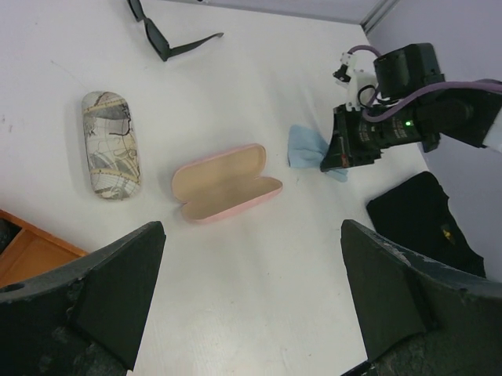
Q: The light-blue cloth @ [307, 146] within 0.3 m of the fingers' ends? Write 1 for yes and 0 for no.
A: 0
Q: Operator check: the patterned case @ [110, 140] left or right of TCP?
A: The lateral correction needed for the patterned case @ [110, 140] is to the left.
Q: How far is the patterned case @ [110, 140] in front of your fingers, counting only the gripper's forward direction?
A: The axial distance from the jaws to the patterned case @ [110, 140] is 0.221 m.
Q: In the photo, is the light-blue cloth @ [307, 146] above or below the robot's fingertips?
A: In the photo, the light-blue cloth @ [307, 146] is above the robot's fingertips.
